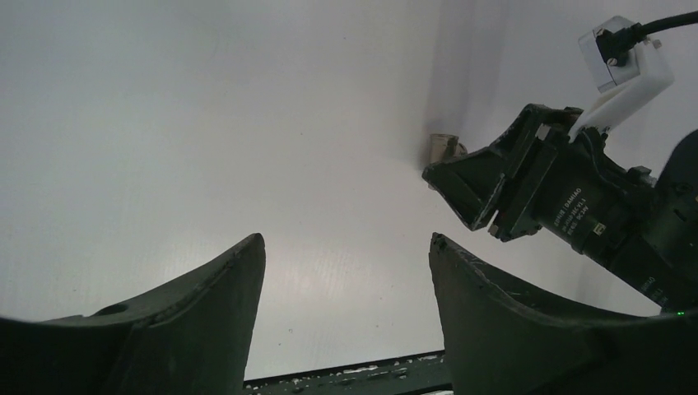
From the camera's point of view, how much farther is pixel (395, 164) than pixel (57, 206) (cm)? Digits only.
10.6
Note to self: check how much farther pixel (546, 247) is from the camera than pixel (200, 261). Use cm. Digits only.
18.8
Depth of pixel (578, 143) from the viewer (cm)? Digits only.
21.9
